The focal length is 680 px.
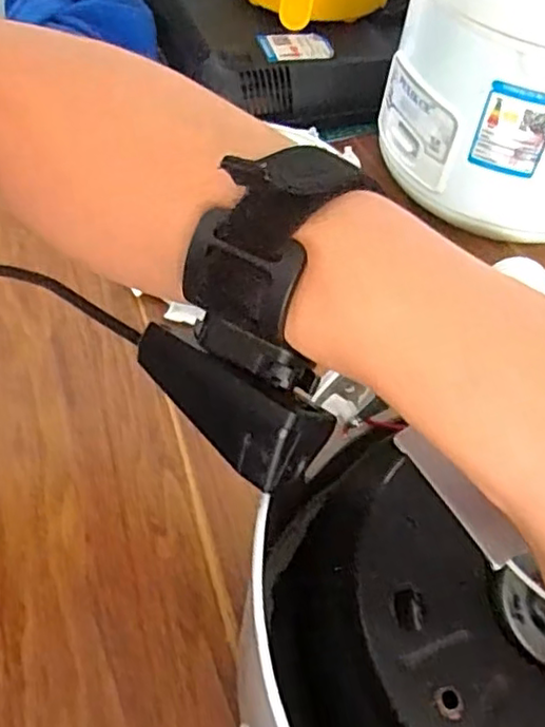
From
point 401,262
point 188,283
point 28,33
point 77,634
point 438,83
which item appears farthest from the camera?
point 438,83

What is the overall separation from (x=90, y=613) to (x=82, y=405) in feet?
0.387

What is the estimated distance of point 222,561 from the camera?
14.89 inches

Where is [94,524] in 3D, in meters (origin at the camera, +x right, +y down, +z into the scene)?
(-0.096, 0.083, 0.380)

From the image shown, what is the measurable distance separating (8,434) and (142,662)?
144 mm

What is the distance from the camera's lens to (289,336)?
0.200 metres

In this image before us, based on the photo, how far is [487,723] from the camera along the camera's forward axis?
228 mm

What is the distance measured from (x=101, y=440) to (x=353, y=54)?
16.10 inches

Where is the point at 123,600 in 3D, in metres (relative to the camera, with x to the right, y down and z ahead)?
(-0.075, 0.115, 0.363)

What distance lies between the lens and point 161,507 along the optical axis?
1.277ft

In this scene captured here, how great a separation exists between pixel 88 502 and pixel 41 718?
0.098 metres

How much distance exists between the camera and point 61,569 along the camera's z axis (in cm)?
36.7

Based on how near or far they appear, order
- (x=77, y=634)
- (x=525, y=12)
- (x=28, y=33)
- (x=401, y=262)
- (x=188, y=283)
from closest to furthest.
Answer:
1. (x=401, y=262)
2. (x=188, y=283)
3. (x=28, y=33)
4. (x=77, y=634)
5. (x=525, y=12)

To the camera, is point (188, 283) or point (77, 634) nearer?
point (188, 283)

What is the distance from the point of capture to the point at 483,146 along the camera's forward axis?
45.0 centimetres

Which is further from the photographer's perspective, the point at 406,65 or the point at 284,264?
the point at 406,65

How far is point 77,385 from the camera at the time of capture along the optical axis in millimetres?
428

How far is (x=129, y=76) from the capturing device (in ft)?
0.694

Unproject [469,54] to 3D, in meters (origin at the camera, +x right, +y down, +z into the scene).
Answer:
(0.126, -0.198, 0.410)

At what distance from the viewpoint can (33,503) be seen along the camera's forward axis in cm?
38.4

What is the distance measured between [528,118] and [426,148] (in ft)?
0.259

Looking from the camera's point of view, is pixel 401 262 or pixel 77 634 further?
pixel 77 634
